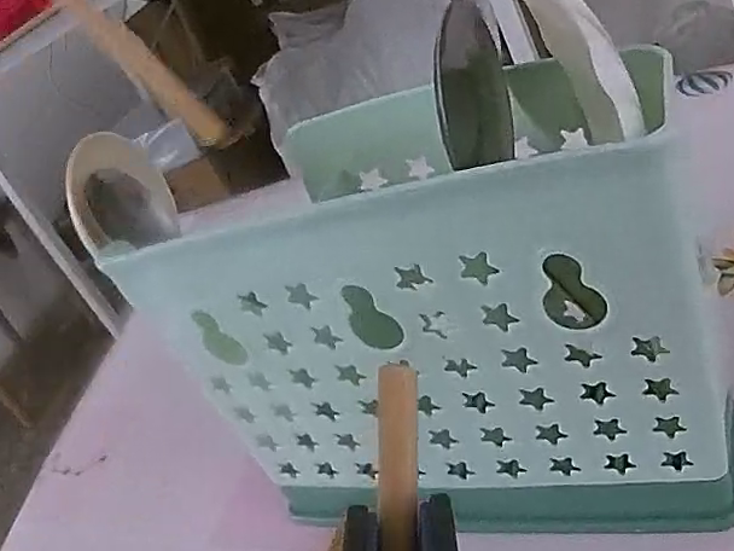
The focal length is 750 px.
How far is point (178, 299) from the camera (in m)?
0.231
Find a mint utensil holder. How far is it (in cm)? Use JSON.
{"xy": [551, 308], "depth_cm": 18.7}
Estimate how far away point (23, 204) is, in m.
1.449
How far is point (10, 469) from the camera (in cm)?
144.8
